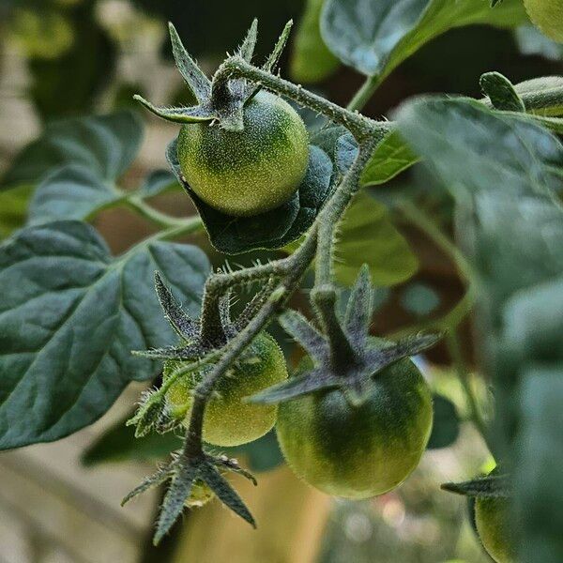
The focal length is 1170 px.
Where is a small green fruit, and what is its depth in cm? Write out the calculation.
Position in the image: (359, 434)
Edges: (286, 459), (431, 408)
Size in pixels = √((431 − 286)² + (459 − 408)²) = 154 px
Real size ≈ 2.1 cm
Depth = focal length × real size / size in pixels = 1170 × 2.1 / 154 = 16.0 cm
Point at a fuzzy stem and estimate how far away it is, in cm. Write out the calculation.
Position in the image: (246, 341)
Edges: (184, 453), (315, 230)
Size in pixels = √((315 − 184)² + (453 − 230)²) = 259 px
Real size ≈ 3.4 cm
Depth = focal length × real size / size in pixels = 1170 × 3.4 / 259 = 15.4 cm
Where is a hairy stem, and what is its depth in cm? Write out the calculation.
Position in the image: (296, 94)
Edges: (220, 66), (386, 129)
Size in pixels = √((386 − 220)² + (129 − 66)²) = 178 px
Real size ≈ 2.5 cm
Depth = focal length × real size / size in pixels = 1170 × 2.5 / 178 = 16.4 cm
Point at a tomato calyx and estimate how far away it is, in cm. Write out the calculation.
Position in the image: (342, 348)
Edges: (249, 399), (440, 335)
Size in pixels = √((440 − 249)² + (399 − 335)²) = 201 px
Real size ≈ 2.6 cm
Depth = focal length × real size / size in pixels = 1170 × 2.6 / 201 = 15.1 cm
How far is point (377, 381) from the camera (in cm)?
15.7
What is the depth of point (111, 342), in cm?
22.2
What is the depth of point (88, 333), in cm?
22.3
